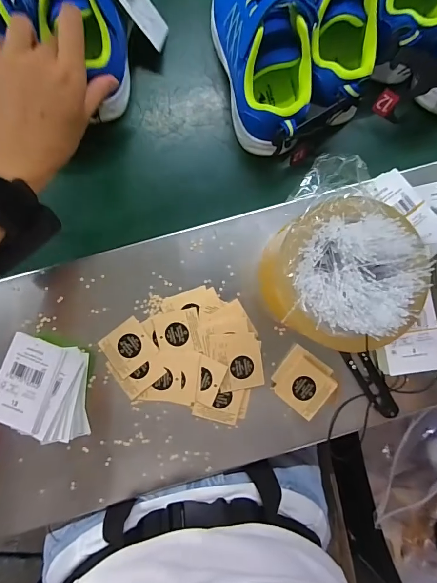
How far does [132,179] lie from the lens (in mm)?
372

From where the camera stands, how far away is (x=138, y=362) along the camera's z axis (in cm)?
34.3

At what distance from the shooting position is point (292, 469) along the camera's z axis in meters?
0.42

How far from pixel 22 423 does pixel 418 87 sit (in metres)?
0.51

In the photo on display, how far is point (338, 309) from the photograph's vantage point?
0.22 meters

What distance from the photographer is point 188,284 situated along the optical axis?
34.9 centimetres

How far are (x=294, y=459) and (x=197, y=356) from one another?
20.2 centimetres

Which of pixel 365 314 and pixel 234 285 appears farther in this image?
pixel 234 285

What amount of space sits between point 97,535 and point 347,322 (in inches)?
12.26

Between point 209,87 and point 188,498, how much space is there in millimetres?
419

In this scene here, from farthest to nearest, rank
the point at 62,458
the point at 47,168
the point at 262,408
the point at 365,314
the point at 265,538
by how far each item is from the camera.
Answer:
the point at 262,408 → the point at 62,458 → the point at 265,538 → the point at 47,168 → the point at 365,314

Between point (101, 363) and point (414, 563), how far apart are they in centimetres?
57.4

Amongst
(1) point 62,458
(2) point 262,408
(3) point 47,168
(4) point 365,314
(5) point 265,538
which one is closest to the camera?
(4) point 365,314

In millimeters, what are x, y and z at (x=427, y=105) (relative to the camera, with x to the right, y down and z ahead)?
(224, -201, 369)

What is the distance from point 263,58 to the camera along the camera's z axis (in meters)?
0.32

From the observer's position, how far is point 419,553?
559mm

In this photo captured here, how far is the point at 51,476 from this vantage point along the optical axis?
0.35 meters

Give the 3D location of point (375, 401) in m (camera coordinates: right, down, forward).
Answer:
(0.158, 0.110, 0.361)

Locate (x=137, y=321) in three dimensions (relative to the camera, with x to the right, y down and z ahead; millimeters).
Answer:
(-79, 29, 345)

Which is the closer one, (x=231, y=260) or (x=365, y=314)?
(x=365, y=314)

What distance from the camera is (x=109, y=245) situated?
1.215 feet

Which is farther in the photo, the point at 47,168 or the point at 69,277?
the point at 69,277

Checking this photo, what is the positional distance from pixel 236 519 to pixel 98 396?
17.1 cm
